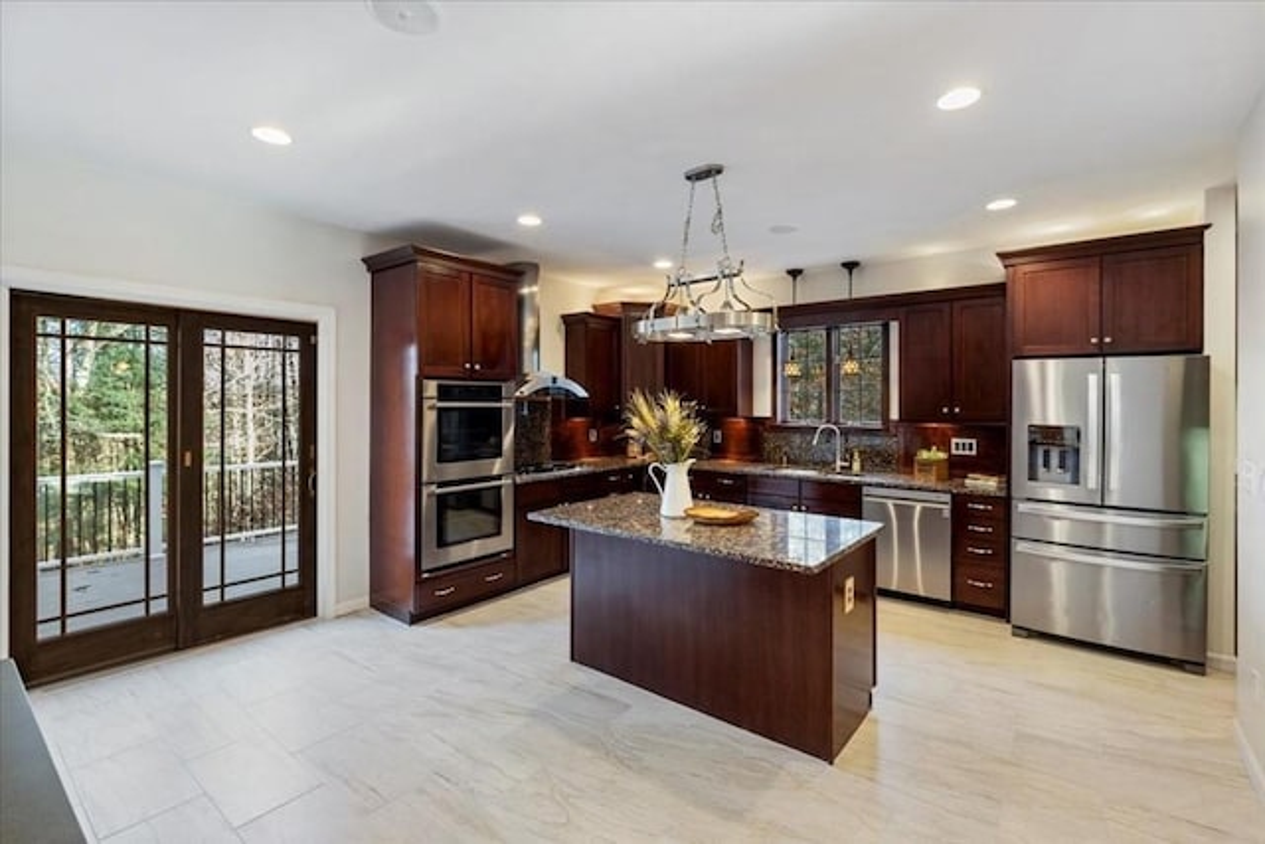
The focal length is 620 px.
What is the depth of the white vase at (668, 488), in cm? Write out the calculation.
Opposite edges: (671, 462), (671, 518)
Real size ≈ 29.7 cm
Size in pixels = 518 − 462 = 56 px
Distance = focal length × real size / size in pixels = 620 × 29.7 / 56 = 328.8 cm
